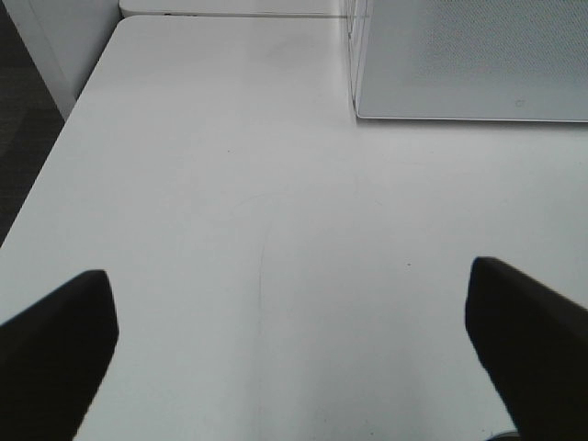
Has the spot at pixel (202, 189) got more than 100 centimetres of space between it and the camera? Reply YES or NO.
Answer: NO
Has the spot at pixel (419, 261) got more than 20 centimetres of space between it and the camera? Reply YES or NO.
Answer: YES
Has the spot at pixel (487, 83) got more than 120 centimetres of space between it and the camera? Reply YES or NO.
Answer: NO
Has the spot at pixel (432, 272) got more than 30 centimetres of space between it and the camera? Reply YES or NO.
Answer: YES
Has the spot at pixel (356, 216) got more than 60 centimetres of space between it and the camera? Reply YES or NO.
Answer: NO
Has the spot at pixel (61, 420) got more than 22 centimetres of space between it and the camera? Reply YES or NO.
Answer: NO
